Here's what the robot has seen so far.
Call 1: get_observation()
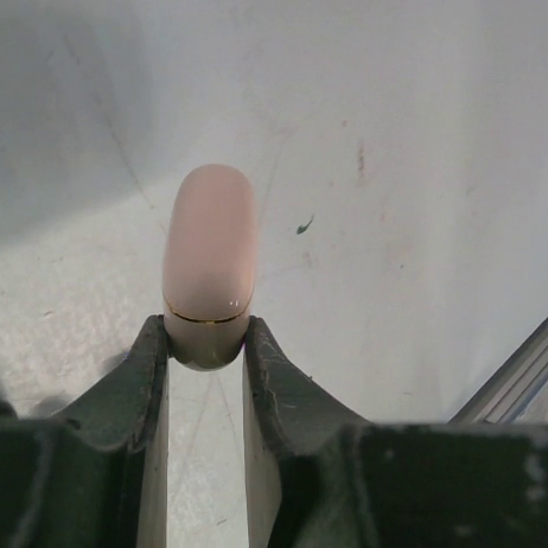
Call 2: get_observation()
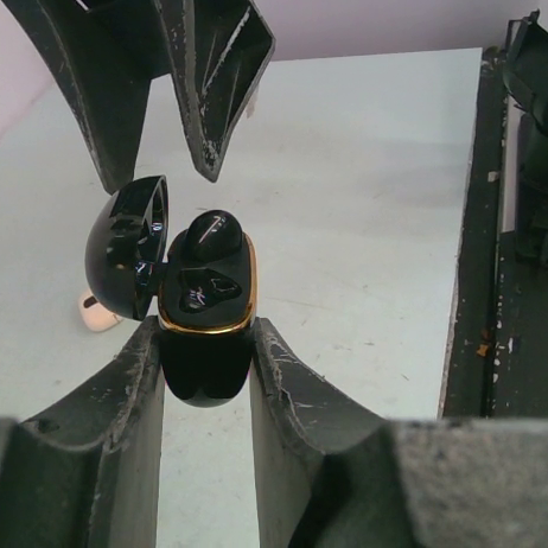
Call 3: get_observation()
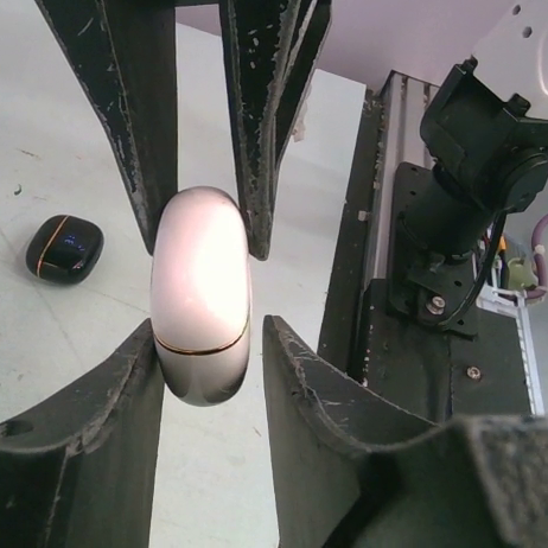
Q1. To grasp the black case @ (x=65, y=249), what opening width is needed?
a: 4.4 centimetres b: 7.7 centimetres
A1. a

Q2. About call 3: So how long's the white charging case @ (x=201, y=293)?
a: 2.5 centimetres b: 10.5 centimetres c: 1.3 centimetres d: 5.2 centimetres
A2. d

